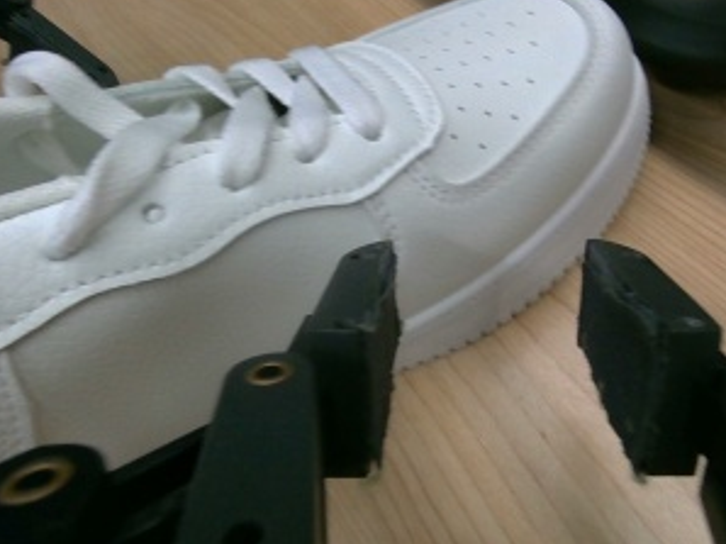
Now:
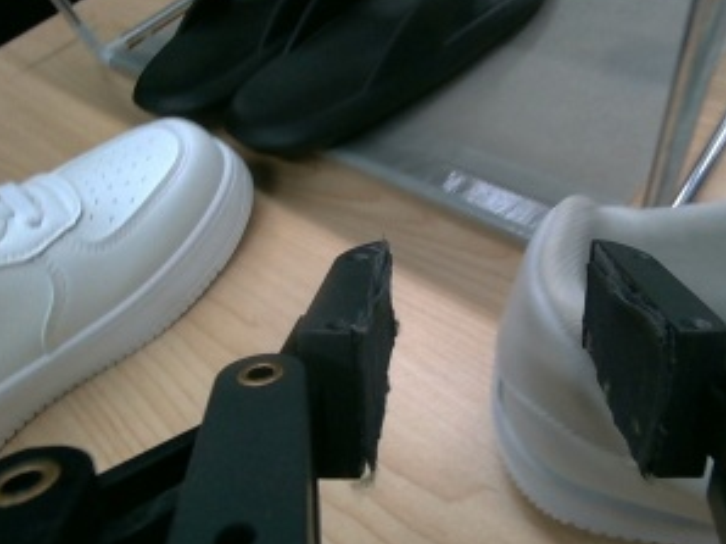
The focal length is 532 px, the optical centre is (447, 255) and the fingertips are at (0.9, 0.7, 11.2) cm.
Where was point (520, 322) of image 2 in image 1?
out of view
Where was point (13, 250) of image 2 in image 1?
[336, 179]
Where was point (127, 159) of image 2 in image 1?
[497, 40]
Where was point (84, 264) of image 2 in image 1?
[432, 221]
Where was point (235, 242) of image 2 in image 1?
[612, 214]
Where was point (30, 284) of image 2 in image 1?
[351, 240]
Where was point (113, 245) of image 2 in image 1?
[479, 194]
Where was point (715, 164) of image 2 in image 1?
out of view
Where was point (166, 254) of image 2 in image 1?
[538, 221]
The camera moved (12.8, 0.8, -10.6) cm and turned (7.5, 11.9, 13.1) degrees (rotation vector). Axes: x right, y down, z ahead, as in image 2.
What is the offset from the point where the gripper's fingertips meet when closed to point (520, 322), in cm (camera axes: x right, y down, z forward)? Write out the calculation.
In image 1: out of view, so can't triangulate
Estimated depth ≈ 14.1 cm
Right of the camera = (x − centre x) × depth ÷ focal length = (520 − 447) × 14.1 ÷ 532 = 1.9 cm
Down from the camera = (y − centre y) × depth ÷ focal length = (322 − 255) × 14.1 ÷ 532 = 1.8 cm
Offset = (right, down, depth) − fingertips = (1.9, 1.8, 14.1) − (0.9, 0.7, 11.2) = (1.0, 1.1, 2.9) cm
Between the fingers? no
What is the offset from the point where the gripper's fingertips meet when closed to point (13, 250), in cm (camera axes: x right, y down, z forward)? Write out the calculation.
In image 1: (336, 179)
Lens distortion: small
With the camera's turn undone = (336, 179) rotated by (-7.5, -11.9, -13.1) degrees = (208, 288)
Parallax in x = 208 − 13 = 195 px
Pixels from centre = 208 − 447 = -239 px
Depth = (focal length × move right − pixels from centre × move ahead) ÷ parallax = (532 × 12.8 − (-239) × (-10.6)) ÷ 195 = (6809.6 − 2533.4) ÷ 195 = 4276.2 ÷ 195 = 21.9 cm
Right of the camera ≈ -18.1 cm
Down from the camera ≈ -0.2 cm
Offset = (right, down, depth) − fingertips = (-18.1, -0.2, 21.9) − (0.9, 0.7, 11.2) = (-19.0, -0.9, 10.7) cm
Between the fingers? no
